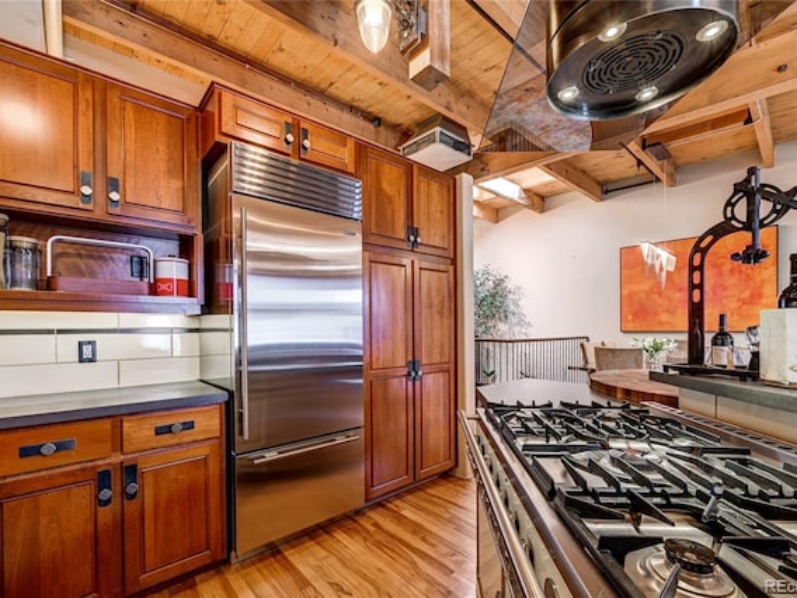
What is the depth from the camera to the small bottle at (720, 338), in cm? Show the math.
Edges: (721, 313), (721, 367)
True span across the line of sight ≈ 18.8 cm
Apparent span = 367 - 313 = 54 px
Focal length ≈ 390 px
Depth = focal length × true span / apparent span = 390 × 18.8 / 54 = 135.8 cm
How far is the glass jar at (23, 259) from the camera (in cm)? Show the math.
Edges: (24, 236), (23, 290)
True span across the line of sight ≈ 24.0 cm
Apparent span = √((24 - 23)² + (290 - 236)²) = 54 px
Depth = focal length × true span / apparent span = 390 × 24.0 / 54 = 173.3 cm
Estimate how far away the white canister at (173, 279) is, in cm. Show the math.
Edges: (171, 256), (171, 296)
True span across the line of sight ≈ 20.5 cm
Apparent span = 296 - 256 = 40 px
Depth = focal length × true span / apparent span = 390 × 20.5 / 40 = 199.9 cm
